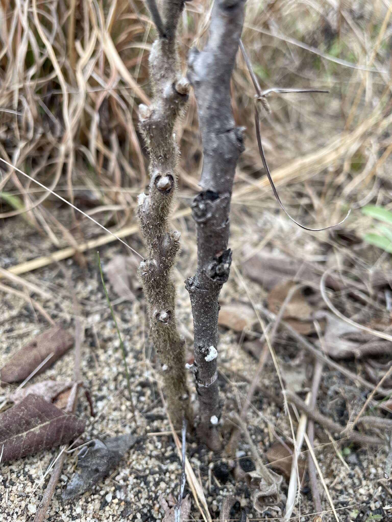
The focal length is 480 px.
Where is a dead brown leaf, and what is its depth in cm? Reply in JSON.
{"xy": [277, 270], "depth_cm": 26.4}
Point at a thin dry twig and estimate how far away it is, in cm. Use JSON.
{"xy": [258, 134], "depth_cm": 14.1}
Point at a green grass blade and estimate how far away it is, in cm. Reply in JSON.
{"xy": [118, 335], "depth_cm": 17.9}
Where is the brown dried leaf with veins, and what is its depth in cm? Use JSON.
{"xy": [98, 463], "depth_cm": 17.5}
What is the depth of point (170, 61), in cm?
12.6
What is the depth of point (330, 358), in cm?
22.3
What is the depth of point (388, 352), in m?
0.219
